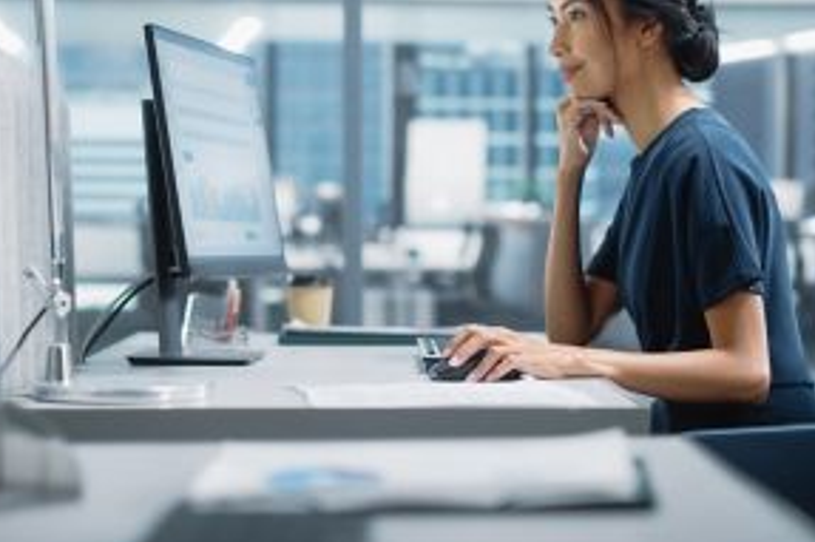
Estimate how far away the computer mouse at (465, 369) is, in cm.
203.9
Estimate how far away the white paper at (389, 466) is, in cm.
114.9
